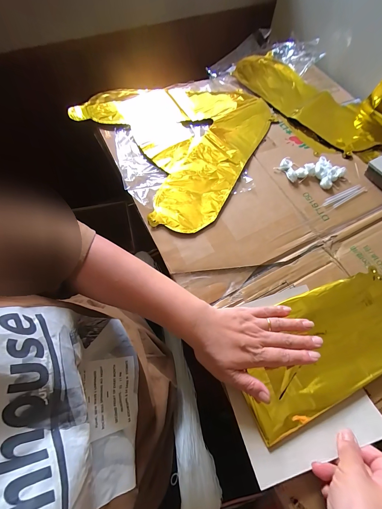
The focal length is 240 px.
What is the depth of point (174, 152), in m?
0.468
